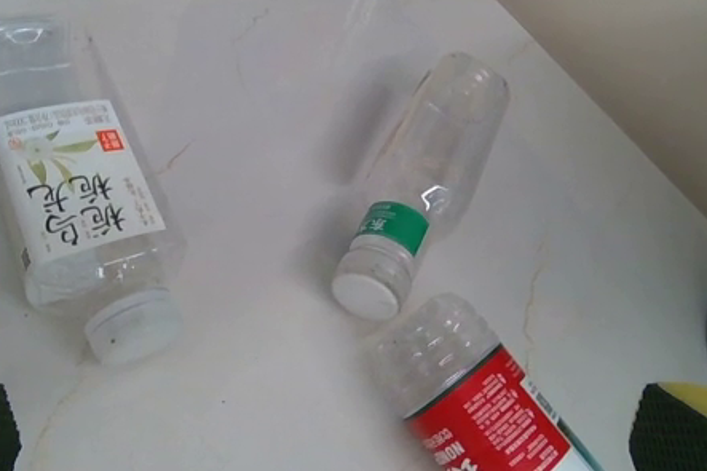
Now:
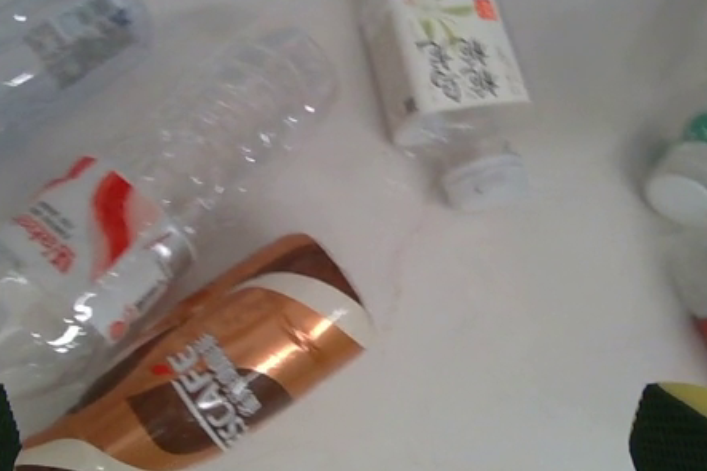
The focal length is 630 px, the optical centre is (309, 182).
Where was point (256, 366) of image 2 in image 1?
out of view
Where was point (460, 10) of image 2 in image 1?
[79, 146]
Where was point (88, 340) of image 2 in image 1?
out of view
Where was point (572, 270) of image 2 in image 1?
[265, 400]
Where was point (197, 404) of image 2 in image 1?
out of view
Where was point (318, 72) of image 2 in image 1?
out of view
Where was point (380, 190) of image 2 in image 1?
[18, 361]
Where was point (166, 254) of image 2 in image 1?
out of view
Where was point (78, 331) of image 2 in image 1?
out of view
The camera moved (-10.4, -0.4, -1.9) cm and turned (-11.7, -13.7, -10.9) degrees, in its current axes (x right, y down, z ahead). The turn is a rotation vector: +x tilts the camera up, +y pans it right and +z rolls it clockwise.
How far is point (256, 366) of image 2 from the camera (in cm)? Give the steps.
Match in image 1: out of view, so can't triangulate
Depth ≈ 22.5 cm
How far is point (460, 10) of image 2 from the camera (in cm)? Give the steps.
Match in image 1: (79, 146)
Lens distortion: small
Without the rotation = (79, 146) rotated by (11.7, 13.7, 10.9) degrees = (256, -9)
Disparity in x = 256 - 460 = -204 px
Pixels from centre = 256 - 309 = -53 px
Depth = (focal length × move right - pixels from centre × move ahead) / disparity = (630 × (-10.4) - (-53) × (-1.9)) / (-204) = (-6552 - 100.7) / (-204) = -6652.7 / (-204) = 32.6 cm
